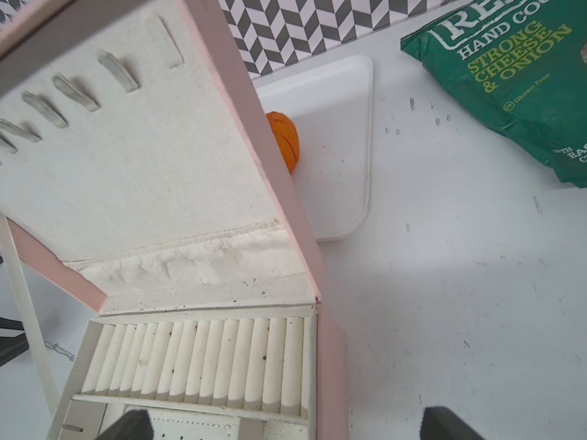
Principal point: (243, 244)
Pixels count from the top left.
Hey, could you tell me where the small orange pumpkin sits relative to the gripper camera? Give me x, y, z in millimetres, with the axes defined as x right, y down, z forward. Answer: (21, -133, 315)
